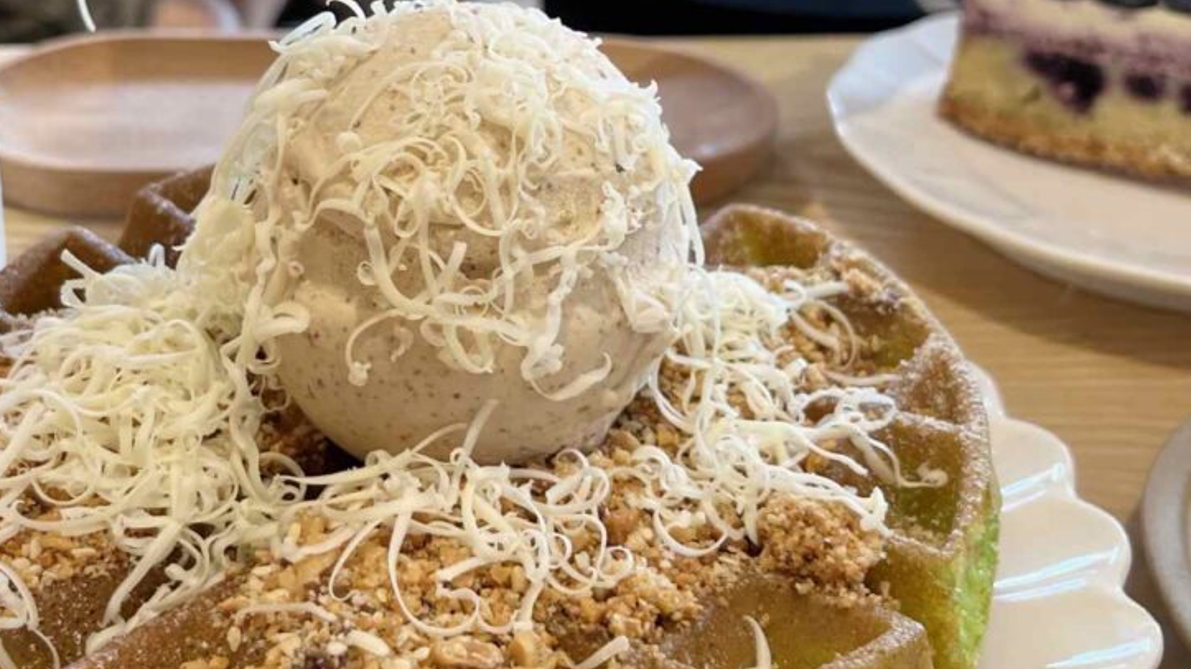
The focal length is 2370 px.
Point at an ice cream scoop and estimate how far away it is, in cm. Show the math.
Pixel: (478, 234)
Opposite edges: (471, 450), (488, 5)
Size in pixels = √((488 − 471)² + (450 − 5)²) = 445 px
Real size ≈ 6.6 cm
Depth = focal length × real size ÷ size in pixels = 2370 × 6.6 ÷ 445 = 35.2 cm
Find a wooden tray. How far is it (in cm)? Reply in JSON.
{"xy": [206, 86], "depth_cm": 58.8}
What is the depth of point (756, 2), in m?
0.636
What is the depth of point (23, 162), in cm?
52.5
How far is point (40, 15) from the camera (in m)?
0.750
